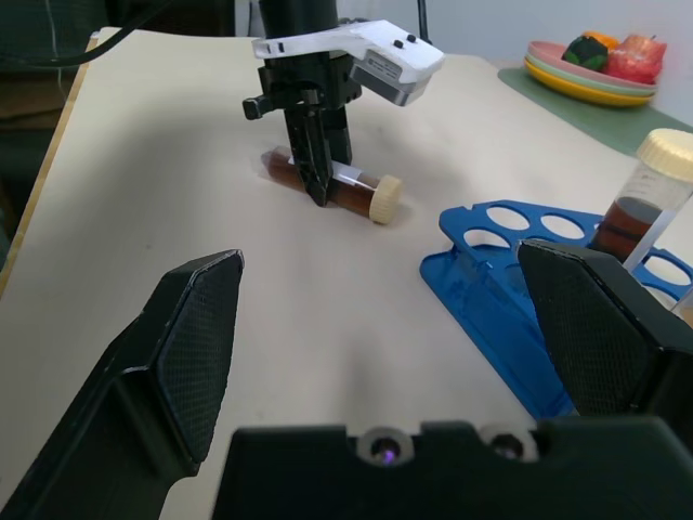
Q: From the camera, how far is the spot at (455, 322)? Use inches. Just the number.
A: 9.6
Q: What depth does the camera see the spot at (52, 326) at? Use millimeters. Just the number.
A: 200
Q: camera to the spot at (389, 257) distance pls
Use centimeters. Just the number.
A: 27.6
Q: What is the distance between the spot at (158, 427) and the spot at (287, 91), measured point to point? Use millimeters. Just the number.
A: 236
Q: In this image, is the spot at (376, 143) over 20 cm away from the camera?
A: yes
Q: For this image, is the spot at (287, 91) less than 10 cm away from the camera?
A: no
